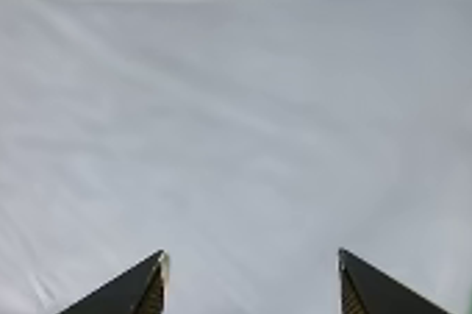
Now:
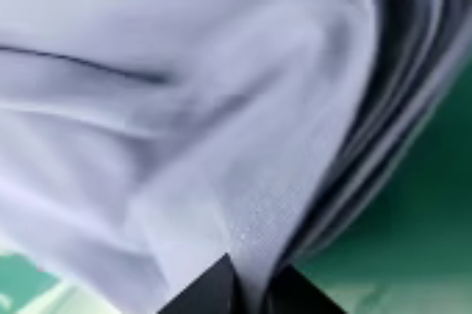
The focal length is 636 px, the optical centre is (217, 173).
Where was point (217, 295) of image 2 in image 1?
on the gripper
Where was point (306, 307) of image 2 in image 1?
on the gripper
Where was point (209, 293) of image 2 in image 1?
on the gripper
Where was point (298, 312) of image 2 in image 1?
on the gripper
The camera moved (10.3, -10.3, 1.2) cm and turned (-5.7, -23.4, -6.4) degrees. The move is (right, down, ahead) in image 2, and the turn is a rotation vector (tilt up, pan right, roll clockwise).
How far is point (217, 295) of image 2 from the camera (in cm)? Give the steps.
In image 1: it moves with the camera, so can't triangulate
Depth ≈ 13.5 cm
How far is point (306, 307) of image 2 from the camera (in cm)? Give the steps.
In image 1: it moves with the camera, so can't triangulate
Depth ≈ 12.8 cm
